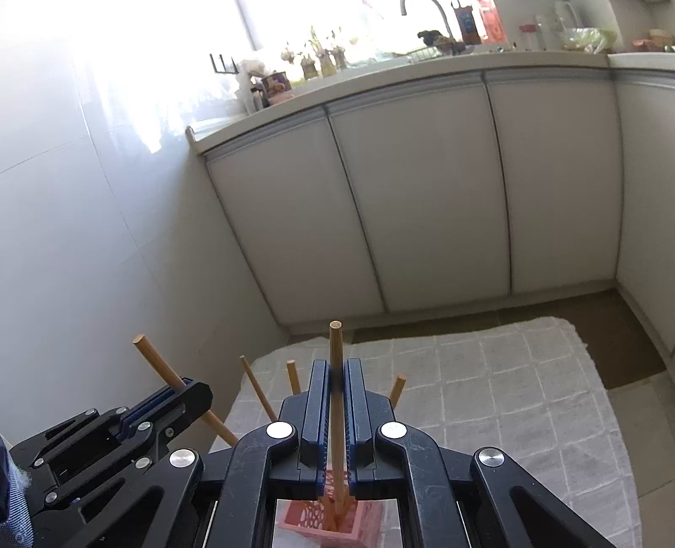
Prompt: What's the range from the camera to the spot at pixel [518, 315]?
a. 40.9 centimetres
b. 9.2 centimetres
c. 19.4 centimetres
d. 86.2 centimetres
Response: d

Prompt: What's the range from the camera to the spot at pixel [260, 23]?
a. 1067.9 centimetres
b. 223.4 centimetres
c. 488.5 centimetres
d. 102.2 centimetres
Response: d

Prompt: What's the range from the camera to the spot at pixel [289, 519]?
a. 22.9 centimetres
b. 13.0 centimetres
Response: a

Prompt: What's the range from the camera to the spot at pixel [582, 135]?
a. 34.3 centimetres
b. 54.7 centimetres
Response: b

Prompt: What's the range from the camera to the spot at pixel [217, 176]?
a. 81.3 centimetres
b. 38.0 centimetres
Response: a

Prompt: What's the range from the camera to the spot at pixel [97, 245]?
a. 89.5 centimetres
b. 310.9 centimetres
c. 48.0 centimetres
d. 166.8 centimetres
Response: c

